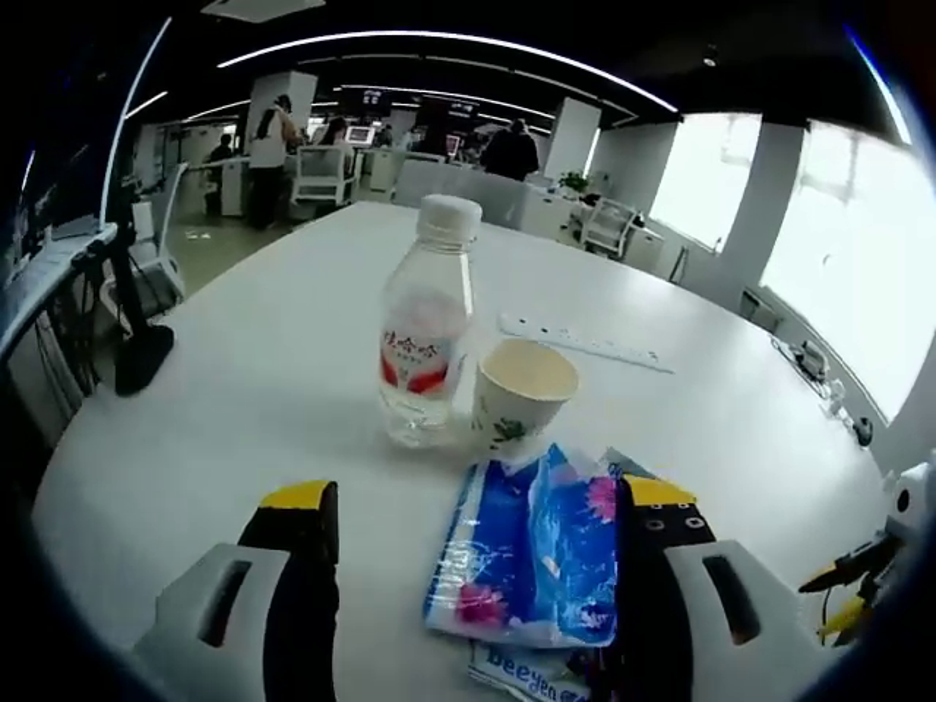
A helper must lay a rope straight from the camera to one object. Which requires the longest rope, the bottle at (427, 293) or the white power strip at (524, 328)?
The white power strip
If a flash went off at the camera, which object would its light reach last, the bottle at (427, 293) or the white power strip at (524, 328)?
The white power strip
